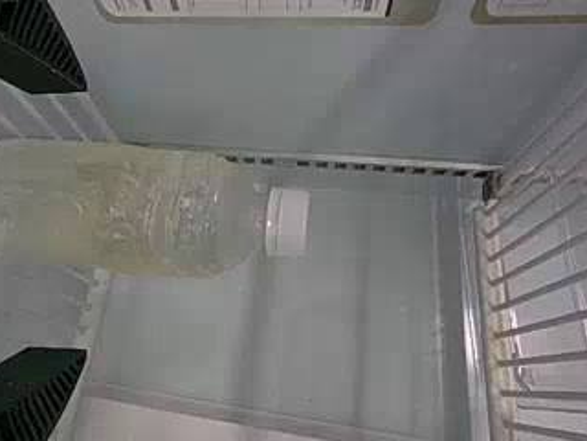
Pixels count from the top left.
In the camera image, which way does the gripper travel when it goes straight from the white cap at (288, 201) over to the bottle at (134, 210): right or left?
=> Left
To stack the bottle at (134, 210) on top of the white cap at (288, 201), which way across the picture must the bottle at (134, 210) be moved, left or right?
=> Right
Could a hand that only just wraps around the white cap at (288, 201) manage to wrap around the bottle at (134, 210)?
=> No
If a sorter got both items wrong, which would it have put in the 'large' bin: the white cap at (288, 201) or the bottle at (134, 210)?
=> The white cap
